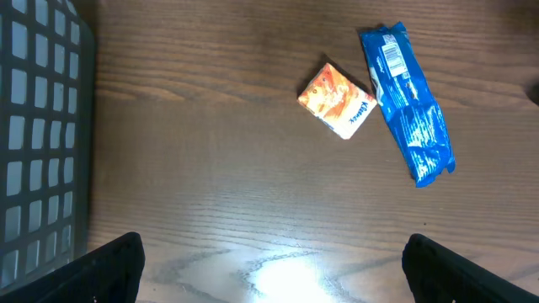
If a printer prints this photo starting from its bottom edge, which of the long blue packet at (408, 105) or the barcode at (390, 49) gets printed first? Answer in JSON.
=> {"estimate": "the long blue packet"}
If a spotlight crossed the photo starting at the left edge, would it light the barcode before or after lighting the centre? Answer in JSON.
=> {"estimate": "after"}
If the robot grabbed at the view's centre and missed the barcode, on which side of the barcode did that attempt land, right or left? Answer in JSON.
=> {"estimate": "left"}
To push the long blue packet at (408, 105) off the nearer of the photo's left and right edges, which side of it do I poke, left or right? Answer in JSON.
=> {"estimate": "left"}
